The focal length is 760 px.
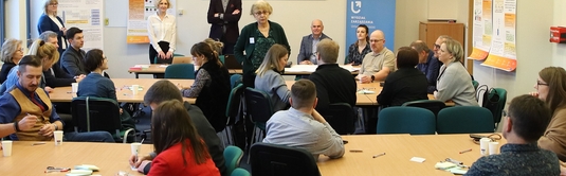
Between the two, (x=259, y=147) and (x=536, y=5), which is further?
(x=536, y=5)

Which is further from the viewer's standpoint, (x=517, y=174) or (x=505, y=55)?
(x=505, y=55)

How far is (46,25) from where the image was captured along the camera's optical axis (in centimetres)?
968

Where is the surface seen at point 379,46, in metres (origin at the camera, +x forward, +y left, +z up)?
(8.57, -1.06, 0.46)

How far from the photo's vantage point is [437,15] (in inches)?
513

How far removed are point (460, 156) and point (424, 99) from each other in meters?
2.17

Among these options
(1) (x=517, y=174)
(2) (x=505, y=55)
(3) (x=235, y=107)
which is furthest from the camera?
(2) (x=505, y=55)

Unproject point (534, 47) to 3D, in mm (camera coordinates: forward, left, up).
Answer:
(8492, -2725, 444)

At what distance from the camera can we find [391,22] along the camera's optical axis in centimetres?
1255

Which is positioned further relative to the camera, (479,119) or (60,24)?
(60,24)

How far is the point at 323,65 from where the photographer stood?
22.4 feet

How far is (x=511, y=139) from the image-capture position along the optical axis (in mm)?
3369

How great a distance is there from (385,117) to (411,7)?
7.55m

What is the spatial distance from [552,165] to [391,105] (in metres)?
3.56

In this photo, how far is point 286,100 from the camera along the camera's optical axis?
685cm

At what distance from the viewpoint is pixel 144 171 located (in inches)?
159

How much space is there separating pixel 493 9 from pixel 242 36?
3.01 m

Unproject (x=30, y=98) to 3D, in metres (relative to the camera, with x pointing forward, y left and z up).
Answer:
(5.09, 1.71, -0.07)

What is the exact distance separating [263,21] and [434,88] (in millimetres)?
2378

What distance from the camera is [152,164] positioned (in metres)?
3.51

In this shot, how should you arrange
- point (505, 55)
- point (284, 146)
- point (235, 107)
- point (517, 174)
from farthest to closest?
point (505, 55)
point (235, 107)
point (284, 146)
point (517, 174)

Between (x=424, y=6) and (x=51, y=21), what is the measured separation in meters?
6.35

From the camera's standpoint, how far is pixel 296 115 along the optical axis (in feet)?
14.9
